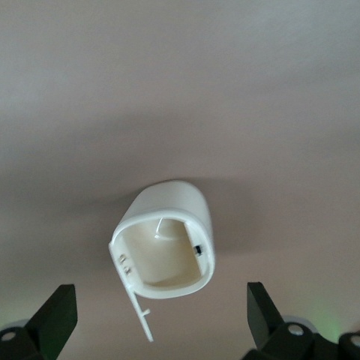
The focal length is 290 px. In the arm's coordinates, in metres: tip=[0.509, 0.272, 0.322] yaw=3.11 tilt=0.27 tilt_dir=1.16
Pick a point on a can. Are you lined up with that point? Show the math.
Can: at (181, 198)
Where the gripper would land: (197, 139)
Error right in the picture ≈ -0.017 m
Error up in the picture ≈ -0.066 m
Picture right, in the arm's axes = (cos(yaw), sin(yaw)) = (cos(3.11), sin(3.11)) = (-1.000, 0.032)
Picture up, in the arm's axes = (-sin(yaw), cos(yaw)) = (-0.032, -1.000)
Move = error right × picture right + error up × picture up = -0.017 × (-1.000, 0.032) + (-0.066) × (-0.032, -1.000) = (0.019, 0.065) m
New position = tip + move = (0.509, 0.272) + (0.019, 0.065) = (0.528, 0.337) m
Distance to move = √(0.019² + 0.065²) = 0.068 m
Lined up (within 0.02 m)? 0.068 ≥ 0.02, so no
